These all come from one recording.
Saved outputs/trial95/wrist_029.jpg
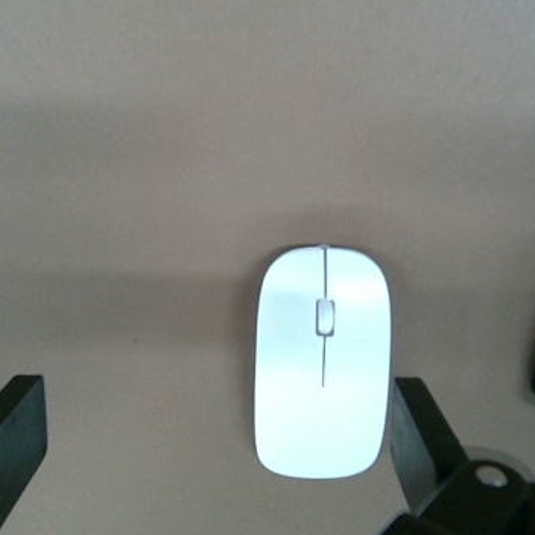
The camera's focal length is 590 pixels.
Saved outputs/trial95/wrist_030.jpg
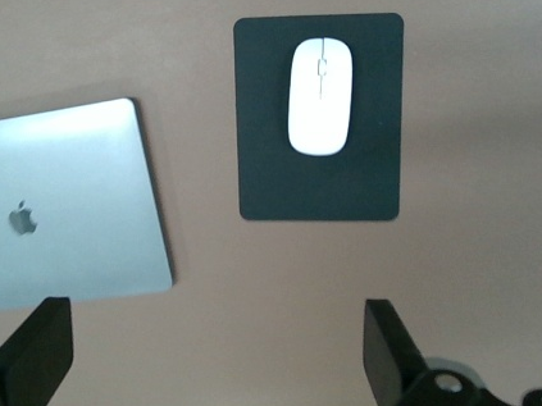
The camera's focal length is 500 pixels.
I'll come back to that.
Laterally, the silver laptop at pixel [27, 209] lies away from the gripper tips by 9.0 inches left.
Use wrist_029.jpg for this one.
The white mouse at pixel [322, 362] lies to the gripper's right.
